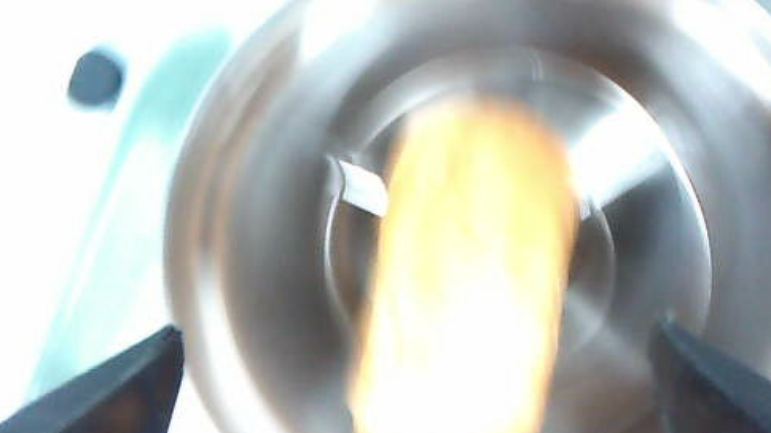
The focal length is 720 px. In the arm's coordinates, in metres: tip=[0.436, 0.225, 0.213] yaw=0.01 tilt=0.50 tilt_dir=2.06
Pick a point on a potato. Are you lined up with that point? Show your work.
Potato: at (464, 288)
Going straight down, the gripper lands at: (465, 315)
Gap right in the picture ≈ 0.000 m
Gap up in the picture ≈ 0.006 m
Picture right, in the arm's axes = (cos(yaw), sin(yaw)) = (cos(0.01), sin(0.01)) = (1.000, 0.010)
Picture up, in the arm's axes = (-sin(yaw), cos(yaw)) = (-0.010, 1.000)
Move = gap right × picture right + gap up × picture up = 0.000 × (1.000, 0.010) + 0.006 × (-0.010, 1.000) = (0.000, 0.006) m
New position = tip + move = (0.436, 0.225) + (0.000, 0.006) = (0.436, 0.231) m
Distance to move = √(0.000² + 0.006²) = 0.006 m
Lined up (within 0.02 m)? 0.006 < 0.02, so yes
